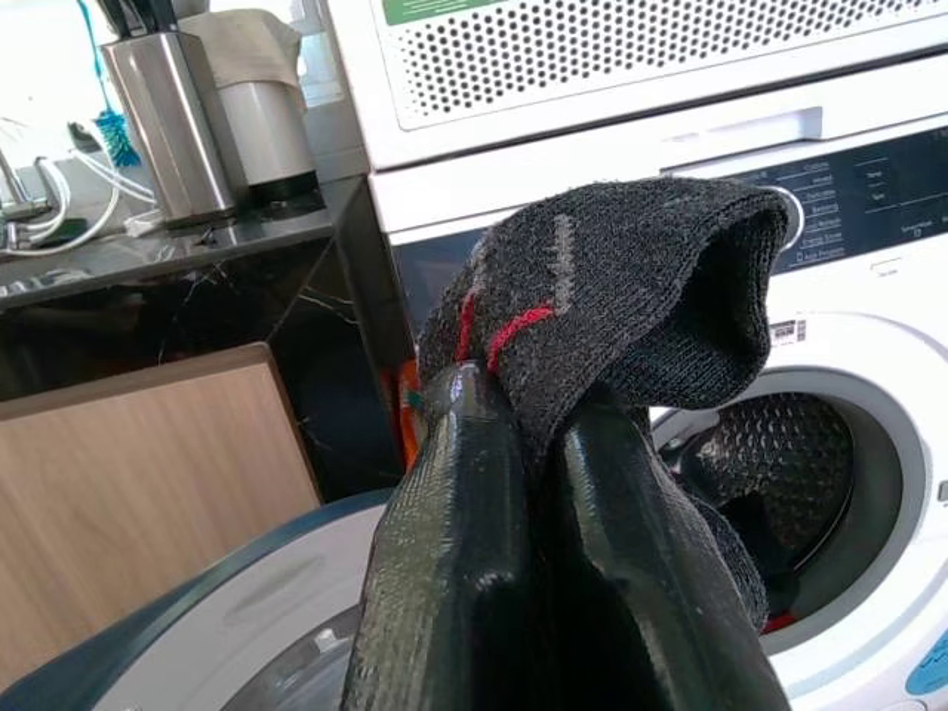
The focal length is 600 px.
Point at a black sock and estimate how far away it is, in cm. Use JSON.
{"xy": [622, 282], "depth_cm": 8.3}
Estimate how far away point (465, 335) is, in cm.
11.2
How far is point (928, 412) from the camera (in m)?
0.570
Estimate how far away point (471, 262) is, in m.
0.117
